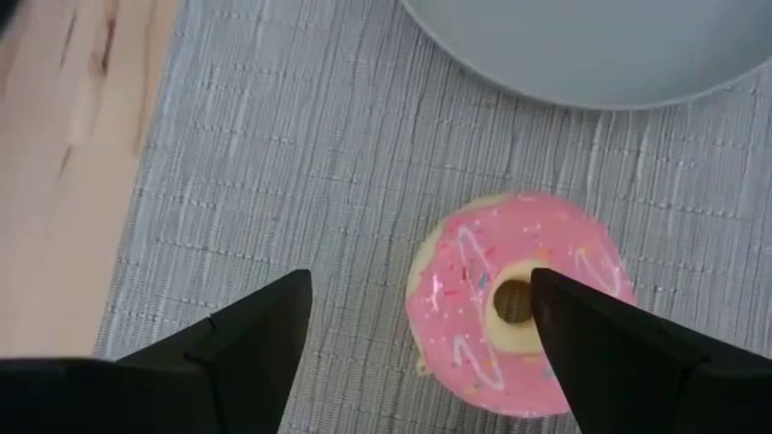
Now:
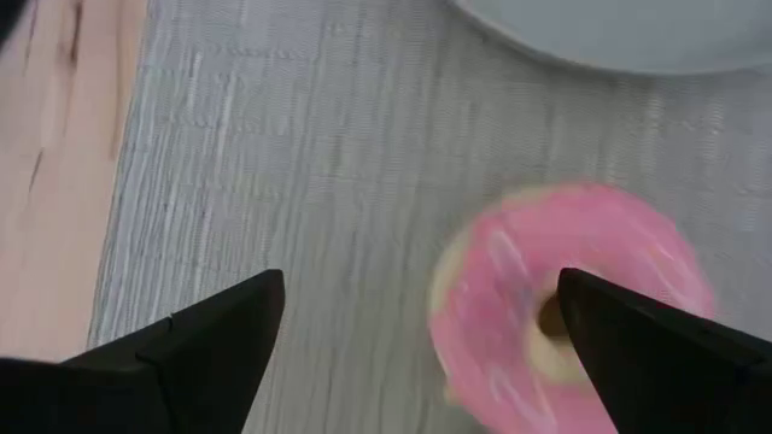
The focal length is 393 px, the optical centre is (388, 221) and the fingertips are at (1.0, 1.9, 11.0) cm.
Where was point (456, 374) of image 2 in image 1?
[426, 345]
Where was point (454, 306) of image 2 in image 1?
[426, 290]
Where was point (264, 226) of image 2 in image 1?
[269, 218]
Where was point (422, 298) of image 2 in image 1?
[402, 285]
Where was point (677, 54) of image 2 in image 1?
[611, 94]
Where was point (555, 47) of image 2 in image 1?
[518, 83]
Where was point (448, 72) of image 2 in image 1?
[430, 97]
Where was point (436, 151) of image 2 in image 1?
[417, 161]
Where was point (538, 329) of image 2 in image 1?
[493, 309]
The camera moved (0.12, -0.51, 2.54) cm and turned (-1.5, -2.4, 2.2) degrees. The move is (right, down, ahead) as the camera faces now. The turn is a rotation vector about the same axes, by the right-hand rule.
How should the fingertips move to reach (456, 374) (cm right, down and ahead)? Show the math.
Match in image 1: (426, 345)
Lens distortion: small
Without the rotation = (426, 345) rotated by (1.5, 2.4, -2.2) degrees = (447, 333)
Disparity in y = 333 - 374 = -41 px
Pixels from centre = 333 - 221 = 112 px
Depth = (focal length · move down - pixels from centre · move ahead) / disparity = (393 · (-0.51) - 112 · 2.54) / (-41) = (-200.43 - 284.48) / (-41) = -484.91 / (-41) = 11.8 cm
Right of the camera = (x - centre x) · depth / focal length = (456 - 388) · 11.8 / 393 = 2.0 cm
Down from the camera = (y - centre y) · depth / focal length = (374 - 221) · 11.8 / 393 = 4.6 cm
From the fingertips = (right, down, depth) - fingertips = (2.0, 4.6, 11.8) - (1.0, 1.9, 11.0) = (1.0, 2.7, 0.8) cm
Between the fingers? no
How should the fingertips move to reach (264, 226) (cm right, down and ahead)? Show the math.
Match in image 1: (269, 218)
Lens distortion: small
Without the rotation = (269, 218) rotated by (1.5, 2.4, -2.2) degrees = (286, 212)
Disparity in x = 286 - 264 = 22 px
Pixels from centre = 286 - 388 = -102 px
Depth = (focal length · move right - pixels from centre · move ahead) / disparity = (393 · 0.12 - (-102) · 2.54) / 22 = (47.16 - (-259.08)) / 22 = 306.24 / 22 = 13.9 cm
Right of the camera = (x - centre x) · depth / focal length = (264 - 388) · 13.9 / 393 = -4.4 cm
Down from the camera = (y - centre y) · depth / focal length = (226 - 221) · 13.9 / 393 = 0.2 cm
From the fingertips = (right, down, depth) - fingertips = (-4.4, 0.2, 13.9) - (1.0, 1.9, 11.0) = (-5.4, -1.7, 2.9) cm
Between the fingers? no
